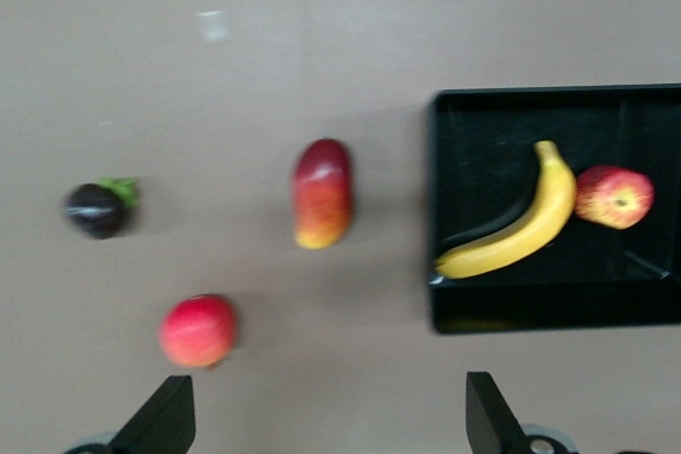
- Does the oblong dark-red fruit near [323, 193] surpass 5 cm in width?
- yes
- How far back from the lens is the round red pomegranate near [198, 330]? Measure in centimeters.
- 50.2 cm
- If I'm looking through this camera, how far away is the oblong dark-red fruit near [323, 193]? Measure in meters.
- 0.471 m
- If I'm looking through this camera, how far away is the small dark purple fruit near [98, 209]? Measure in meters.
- 0.478 m
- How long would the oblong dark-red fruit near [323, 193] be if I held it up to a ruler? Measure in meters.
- 0.115 m
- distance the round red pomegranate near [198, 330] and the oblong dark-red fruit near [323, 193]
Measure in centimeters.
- 20.6 cm
